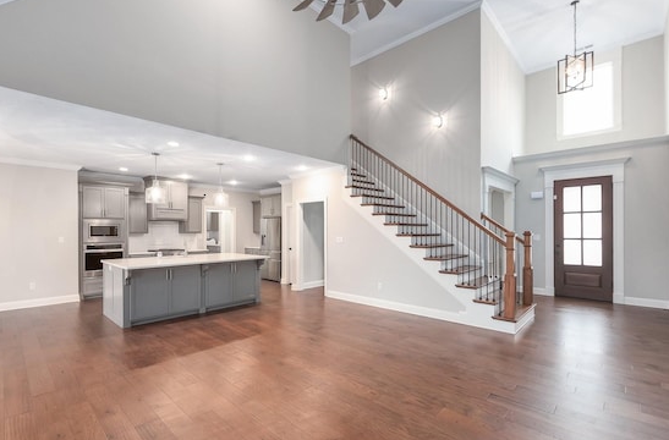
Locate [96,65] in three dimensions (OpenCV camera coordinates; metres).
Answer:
(-2.53, -1.63, 3.29)

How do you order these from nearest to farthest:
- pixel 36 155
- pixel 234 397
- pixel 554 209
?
pixel 234 397 < pixel 36 155 < pixel 554 209

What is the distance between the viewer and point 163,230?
7812mm

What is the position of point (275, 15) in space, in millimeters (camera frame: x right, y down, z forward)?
(-954, -3258, 5129)

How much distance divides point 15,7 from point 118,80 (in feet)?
2.94

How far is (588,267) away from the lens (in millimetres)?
6348

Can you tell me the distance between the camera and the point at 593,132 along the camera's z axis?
6.98m

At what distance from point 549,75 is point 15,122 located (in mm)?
9646

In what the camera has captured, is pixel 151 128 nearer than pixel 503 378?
No

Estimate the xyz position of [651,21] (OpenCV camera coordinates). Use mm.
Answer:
(5653, -3548, 6085)

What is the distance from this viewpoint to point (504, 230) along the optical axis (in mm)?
4581

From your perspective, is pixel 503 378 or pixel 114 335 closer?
pixel 503 378

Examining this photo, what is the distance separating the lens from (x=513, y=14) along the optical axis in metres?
5.90

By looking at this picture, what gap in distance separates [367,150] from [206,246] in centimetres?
499

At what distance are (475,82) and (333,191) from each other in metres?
3.15

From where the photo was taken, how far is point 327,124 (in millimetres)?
5919

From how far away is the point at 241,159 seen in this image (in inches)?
221

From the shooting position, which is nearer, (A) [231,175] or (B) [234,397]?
(B) [234,397]

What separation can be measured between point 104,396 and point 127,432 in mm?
663

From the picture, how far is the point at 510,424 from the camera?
7.40ft

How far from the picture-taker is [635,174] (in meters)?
5.99

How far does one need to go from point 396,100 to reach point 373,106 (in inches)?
24.1

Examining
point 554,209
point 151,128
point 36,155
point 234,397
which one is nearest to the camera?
point 234,397
